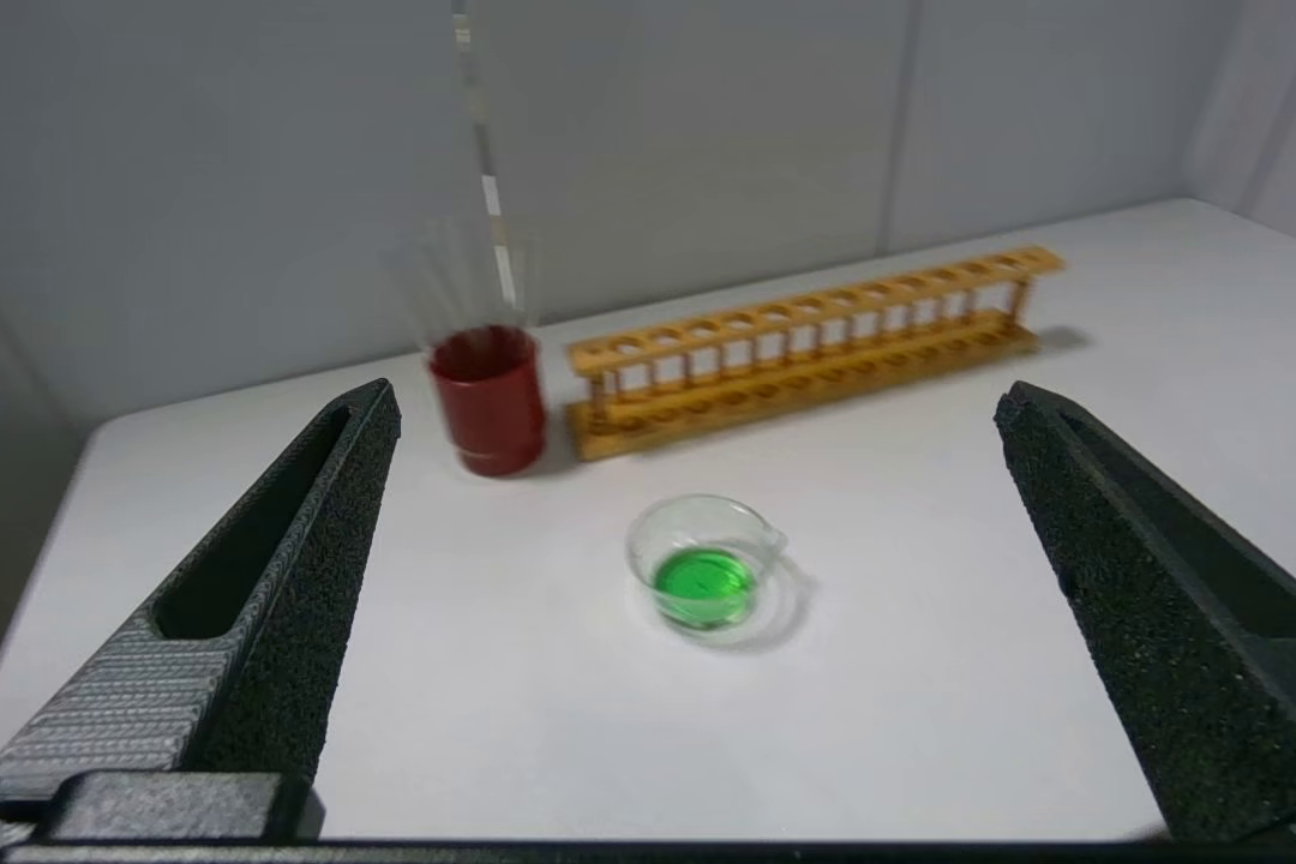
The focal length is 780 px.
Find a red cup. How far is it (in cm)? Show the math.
Location: (485, 358)
Edge pixels: (474, 329), (517, 470)
Span in pixels = √((517 − 474)² + (470 − 329)²) = 147 px
Actual span ≈ 10.8 cm
Distance from the camera = focal length × actual span ÷ span in pixels = 780 × 10.8 ÷ 147 = 57.3 cm
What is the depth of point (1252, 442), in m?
0.55
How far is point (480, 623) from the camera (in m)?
0.47
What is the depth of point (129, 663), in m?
0.07
